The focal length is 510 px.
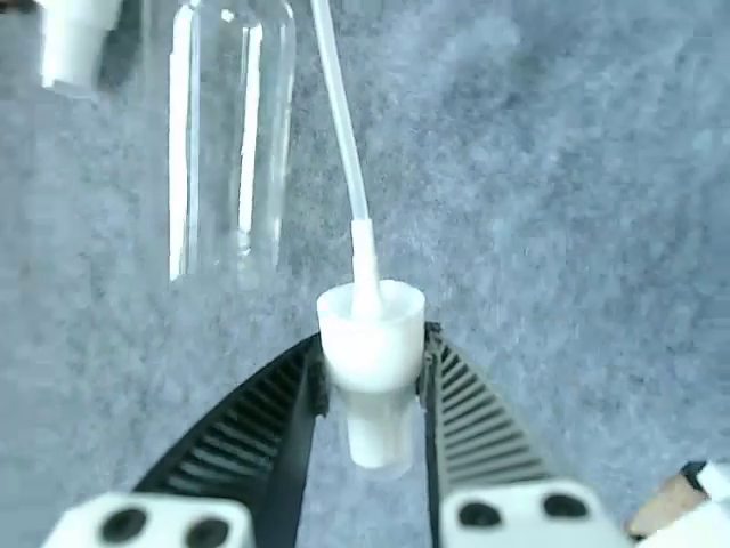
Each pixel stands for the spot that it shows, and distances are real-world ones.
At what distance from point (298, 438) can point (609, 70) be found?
0.463 ft

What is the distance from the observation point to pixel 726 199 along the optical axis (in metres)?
0.166

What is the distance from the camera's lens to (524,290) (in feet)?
0.619

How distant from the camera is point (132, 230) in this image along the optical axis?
0.693 ft

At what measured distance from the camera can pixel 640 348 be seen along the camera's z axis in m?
0.188

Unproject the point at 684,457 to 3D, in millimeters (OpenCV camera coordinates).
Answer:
(124, 70, 200)

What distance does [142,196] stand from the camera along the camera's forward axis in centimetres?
20.5

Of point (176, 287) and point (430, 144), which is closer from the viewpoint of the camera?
point (430, 144)

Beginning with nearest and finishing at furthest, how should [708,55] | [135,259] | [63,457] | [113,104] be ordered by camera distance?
1. [708,55]
2. [113,104]
3. [135,259]
4. [63,457]

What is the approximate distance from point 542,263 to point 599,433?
7.5 centimetres

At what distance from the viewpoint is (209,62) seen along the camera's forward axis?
0.587ft

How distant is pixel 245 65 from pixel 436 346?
0.387 ft

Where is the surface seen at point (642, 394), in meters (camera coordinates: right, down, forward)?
(0.104, 0.044, 0.194)

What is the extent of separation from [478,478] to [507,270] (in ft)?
0.373

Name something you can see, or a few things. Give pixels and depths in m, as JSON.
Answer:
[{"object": "loose bottle", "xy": [228, 137], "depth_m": 0.189}]

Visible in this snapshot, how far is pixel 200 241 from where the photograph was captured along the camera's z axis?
0.207 m

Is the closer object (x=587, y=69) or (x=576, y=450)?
(x=587, y=69)

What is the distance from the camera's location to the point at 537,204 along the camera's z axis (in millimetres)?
177
